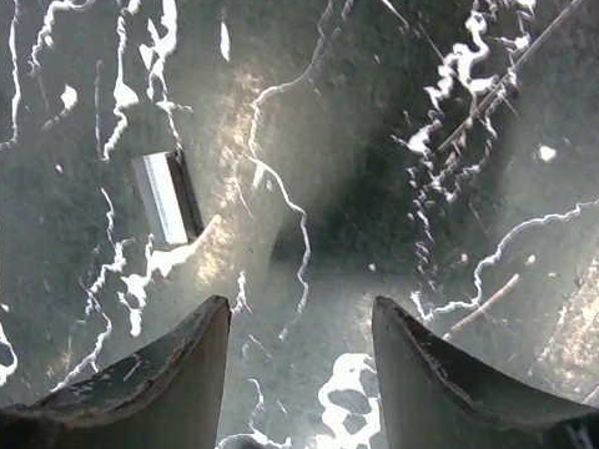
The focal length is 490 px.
Q: is the point at (525,77) more distant from the lens than the point at (559,358)
Yes or no?
A: no
Q: Give me the depth of the point at (362,191). In inches, please.
A: 6 in
Q: depth from camera for the point at (235,289)
In inches, please.
A: 7 in
Q: Please report the distance between the lens and the point at (110,286). In inches, please.
A: 7 in
Q: How far from the camera would you say the point at (51,270) is? In inches, please.
A: 8 in
Q: Report the depth value at the point at (305,347). In inches, please.
A: 7 in
Q: In the actual world, the point at (51,270) is how far from the point at (525,77)? In inches, please.
A: 7 in
